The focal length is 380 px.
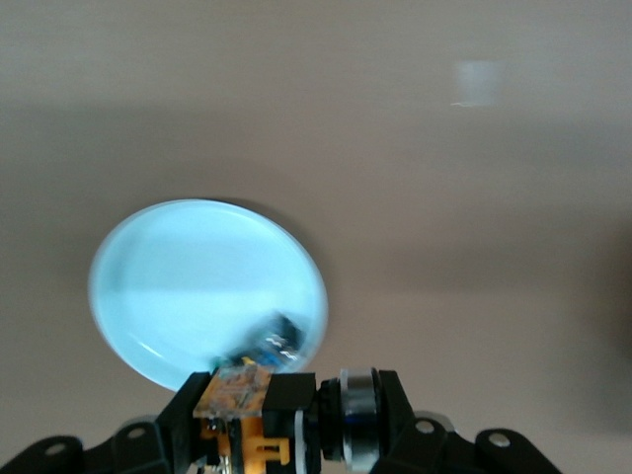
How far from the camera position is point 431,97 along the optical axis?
277 millimetres

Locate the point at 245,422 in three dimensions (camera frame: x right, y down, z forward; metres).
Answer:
(-0.023, 0.057, 0.120)

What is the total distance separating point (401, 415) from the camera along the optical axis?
0.393 feet

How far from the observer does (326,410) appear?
128mm

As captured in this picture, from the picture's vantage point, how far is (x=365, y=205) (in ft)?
1.003

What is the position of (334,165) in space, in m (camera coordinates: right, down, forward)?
(0.012, -0.058, 0.293)

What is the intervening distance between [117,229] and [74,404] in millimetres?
195

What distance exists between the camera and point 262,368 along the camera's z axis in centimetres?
15.2

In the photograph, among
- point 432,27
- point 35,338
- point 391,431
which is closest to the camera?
point 391,431

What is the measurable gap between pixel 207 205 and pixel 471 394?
0.311m

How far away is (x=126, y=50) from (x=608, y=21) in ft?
1.090

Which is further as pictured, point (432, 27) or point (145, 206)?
point (145, 206)

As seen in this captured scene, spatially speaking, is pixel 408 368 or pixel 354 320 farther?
pixel 408 368

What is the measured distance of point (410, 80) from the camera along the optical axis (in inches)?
10.73

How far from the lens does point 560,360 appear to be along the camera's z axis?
370 millimetres

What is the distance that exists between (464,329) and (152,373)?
0.934 ft

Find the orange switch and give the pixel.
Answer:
(237, 390)

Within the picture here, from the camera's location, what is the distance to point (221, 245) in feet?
1.013
